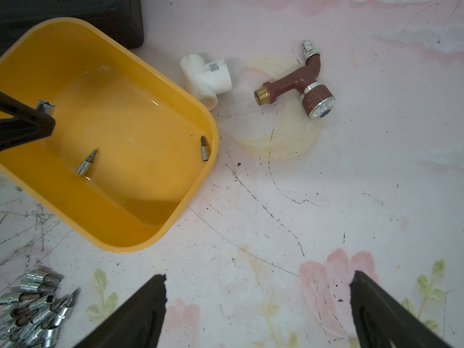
Question for the scene: gripper goes 300 mm ahead in its facing direction — is the brown tap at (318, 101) still beyond it? (Y/N) N.
How should I move, left or right, to get my gripper in line with the brown tap? Tell me briefly. For the brown tap, it's right.
Please say whether the white pipe fitting lies to the right of the robot's hand. (Y/N) N.
At what distance from the camera does the white pipe fitting appear? Tell me briefly. Close to 247 mm.
How far is the white pipe fitting displaced vertically from the end effector's aim, in the end effector frame? Tell me briefly. The white pipe fitting is 76 mm up.
In the gripper frame, where vertically is the brown tap compared with the gripper's line of pointing? Tell me briefly. Shift 50 mm up to line up.
